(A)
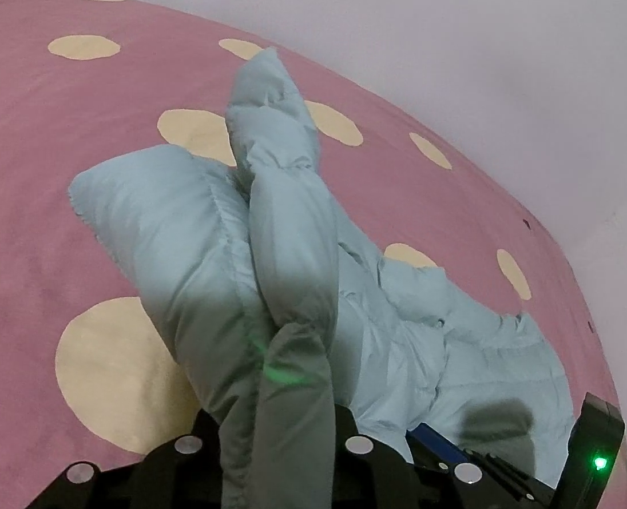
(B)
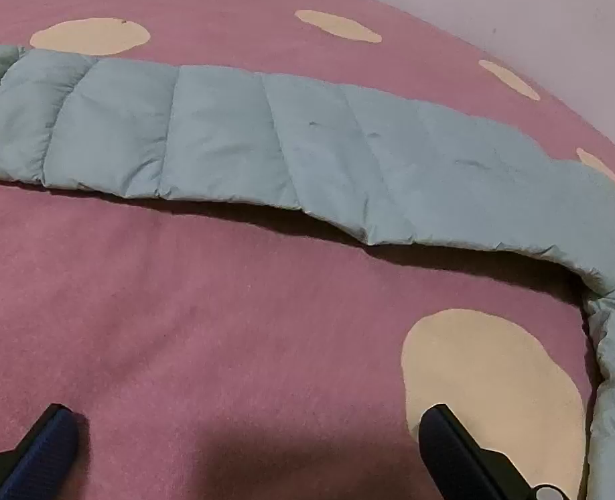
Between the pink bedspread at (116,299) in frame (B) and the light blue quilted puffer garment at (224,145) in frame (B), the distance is 3 inches.
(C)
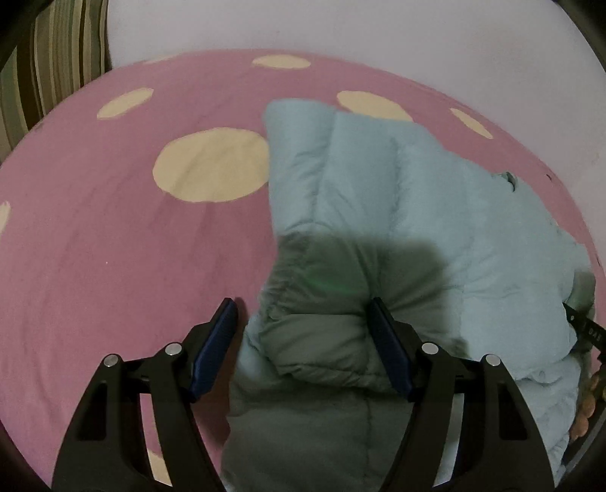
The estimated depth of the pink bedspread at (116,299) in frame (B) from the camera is 5 inches.
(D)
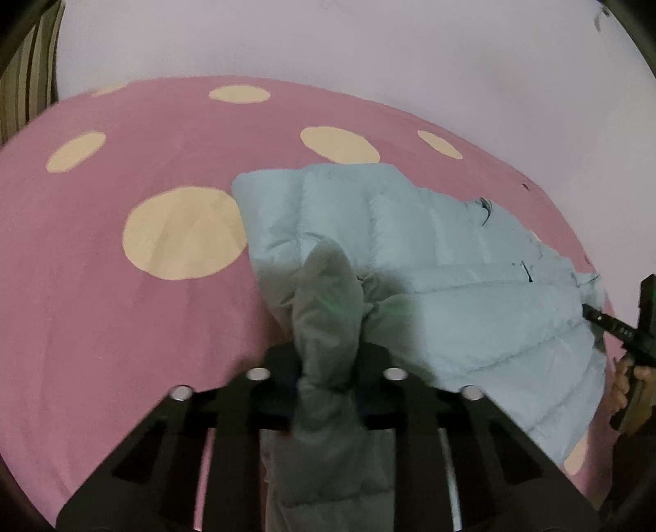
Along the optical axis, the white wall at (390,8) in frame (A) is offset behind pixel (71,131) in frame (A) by 14 inches.
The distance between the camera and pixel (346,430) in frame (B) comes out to 4 inches.
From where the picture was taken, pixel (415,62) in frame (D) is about 16 inches away.
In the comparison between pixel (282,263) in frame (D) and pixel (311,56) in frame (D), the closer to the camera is pixel (282,263) in frame (D).
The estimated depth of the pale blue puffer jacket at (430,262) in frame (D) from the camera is 7 inches.
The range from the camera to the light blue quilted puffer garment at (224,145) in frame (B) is 7 inches.
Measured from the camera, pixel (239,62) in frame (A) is 20 inches away.
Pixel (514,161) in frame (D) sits 24 inches from the camera.
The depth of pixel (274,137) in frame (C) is 5 inches.
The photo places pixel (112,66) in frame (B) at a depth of 8 inches.
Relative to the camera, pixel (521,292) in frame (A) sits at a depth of 21 inches.
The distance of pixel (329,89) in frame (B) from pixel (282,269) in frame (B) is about 6 inches.
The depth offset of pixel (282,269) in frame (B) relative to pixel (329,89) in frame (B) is -4 inches.
